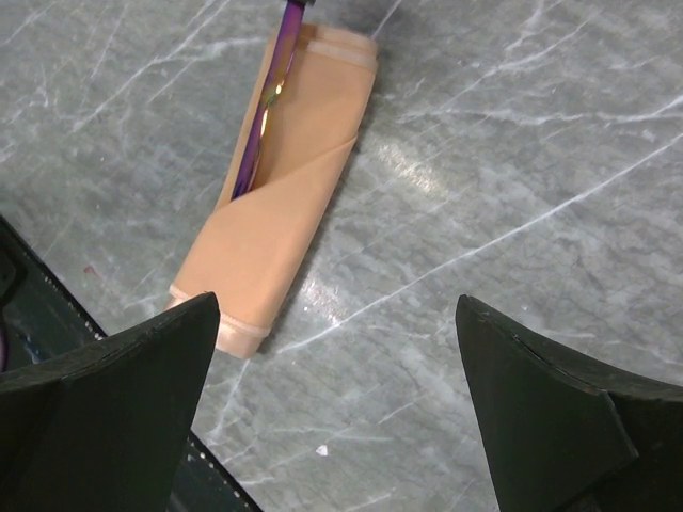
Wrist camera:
Where along the depth axis is the surface at column 594, row 26, counting from the camera in m? 0.279 metres from the camera.
Where along the depth axis is the surface at column 375, row 382, counting from the camera in m? 0.309 metres from the camera.
Where along the depth axis is the surface at column 235, row 342, counting from the camera in m? 0.321 metres from the camera.
Where along the depth axis is the surface at column 59, row 148, counting from the camera in m? 0.403 metres from the camera.
Where along the depth axis is the surface at column 414, row 95, counting from the camera in m? 0.310 metres from the camera.
